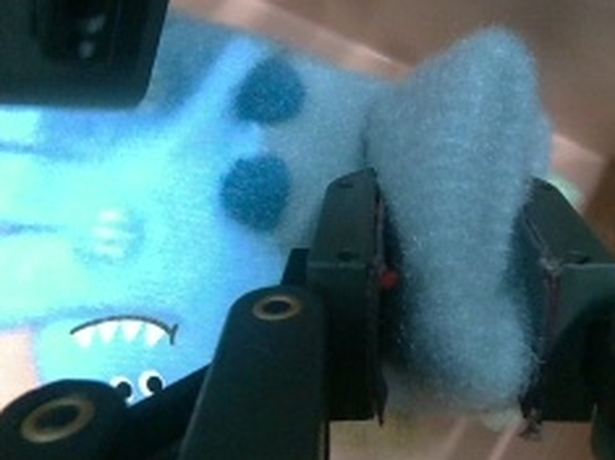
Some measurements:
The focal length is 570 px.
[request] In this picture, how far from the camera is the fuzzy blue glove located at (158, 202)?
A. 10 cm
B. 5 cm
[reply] A
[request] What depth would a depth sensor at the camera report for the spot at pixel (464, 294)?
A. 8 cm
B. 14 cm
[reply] A
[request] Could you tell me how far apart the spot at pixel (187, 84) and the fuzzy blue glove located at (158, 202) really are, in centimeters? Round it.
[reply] 2 cm
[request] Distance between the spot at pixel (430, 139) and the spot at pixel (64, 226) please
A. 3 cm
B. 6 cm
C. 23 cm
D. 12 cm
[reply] B
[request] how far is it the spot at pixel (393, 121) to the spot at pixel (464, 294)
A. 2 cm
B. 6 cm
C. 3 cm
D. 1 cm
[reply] C
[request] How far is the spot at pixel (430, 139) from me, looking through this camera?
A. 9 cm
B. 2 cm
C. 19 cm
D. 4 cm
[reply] A
